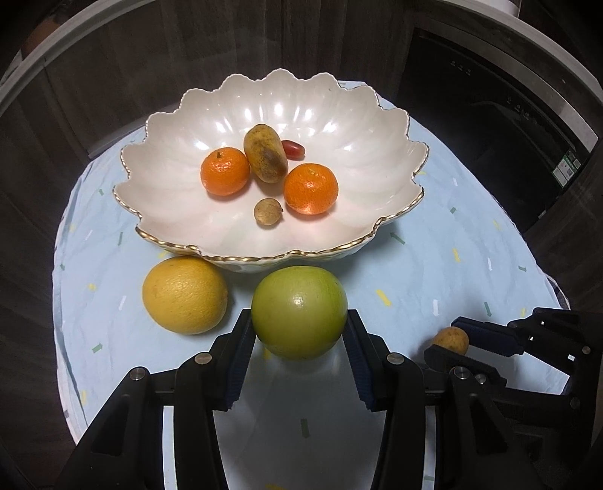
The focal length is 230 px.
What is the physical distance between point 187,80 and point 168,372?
24.14 inches

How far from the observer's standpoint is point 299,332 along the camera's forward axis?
9.2 centimetres

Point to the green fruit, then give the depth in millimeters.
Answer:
(299,312), 93 millimeters

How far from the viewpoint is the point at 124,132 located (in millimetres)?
409

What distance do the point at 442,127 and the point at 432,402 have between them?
0.77m

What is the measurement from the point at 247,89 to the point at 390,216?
254 mm

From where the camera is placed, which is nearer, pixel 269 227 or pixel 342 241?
pixel 342 241

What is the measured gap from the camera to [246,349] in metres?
0.09

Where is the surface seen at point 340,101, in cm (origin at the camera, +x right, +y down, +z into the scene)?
(5.1, -19.3, 23.6)

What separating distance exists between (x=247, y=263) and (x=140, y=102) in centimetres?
59.1

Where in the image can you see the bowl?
(264,256)

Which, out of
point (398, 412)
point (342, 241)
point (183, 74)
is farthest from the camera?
point (183, 74)

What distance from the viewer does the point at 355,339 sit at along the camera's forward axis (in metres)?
0.09

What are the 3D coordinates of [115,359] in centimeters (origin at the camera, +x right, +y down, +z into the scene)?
(-15.4, 8.6, 13.4)

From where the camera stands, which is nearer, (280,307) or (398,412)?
(398,412)

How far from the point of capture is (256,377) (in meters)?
0.14

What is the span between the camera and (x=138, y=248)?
0.18 m

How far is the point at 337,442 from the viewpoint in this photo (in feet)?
0.39

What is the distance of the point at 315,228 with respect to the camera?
0.629 feet
